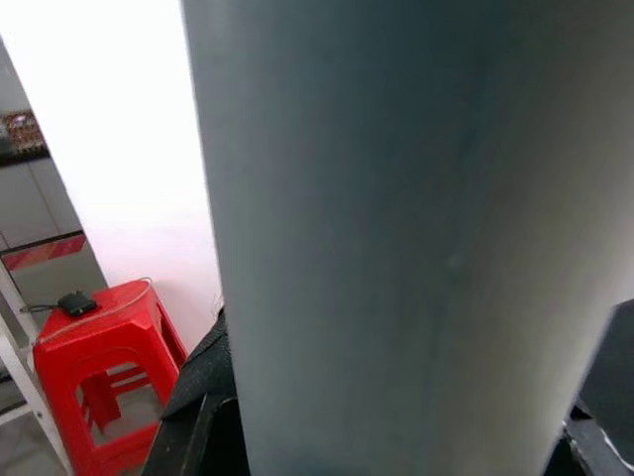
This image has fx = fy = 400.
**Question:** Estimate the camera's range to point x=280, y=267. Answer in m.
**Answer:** approx. 0.051 metres

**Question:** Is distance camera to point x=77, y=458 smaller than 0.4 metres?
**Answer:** no

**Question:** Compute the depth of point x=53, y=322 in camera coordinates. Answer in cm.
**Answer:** approx. 98.8 centimetres

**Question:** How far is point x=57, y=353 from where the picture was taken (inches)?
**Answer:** approx. 34.8 inches

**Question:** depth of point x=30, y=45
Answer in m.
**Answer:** approx. 0.871 metres

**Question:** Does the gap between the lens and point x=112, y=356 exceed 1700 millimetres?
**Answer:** no

